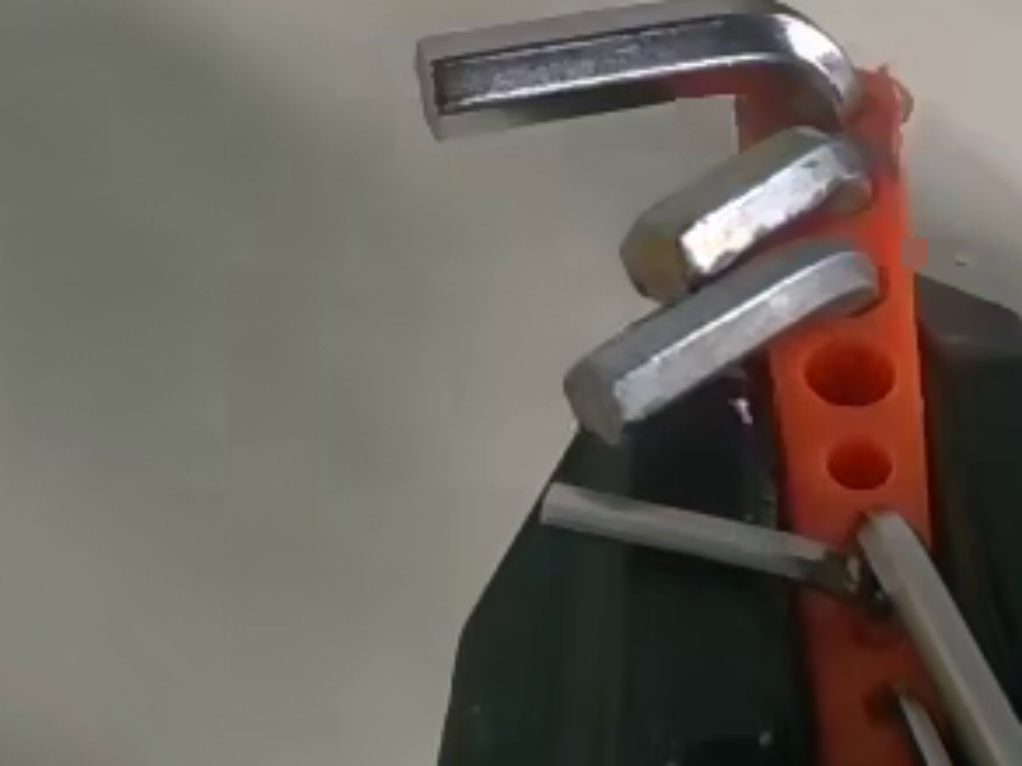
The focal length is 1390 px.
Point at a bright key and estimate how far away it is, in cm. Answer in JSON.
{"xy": [607, 61], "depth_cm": 8.2}
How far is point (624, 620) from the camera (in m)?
0.064
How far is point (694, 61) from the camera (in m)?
0.081
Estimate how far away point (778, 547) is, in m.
0.067
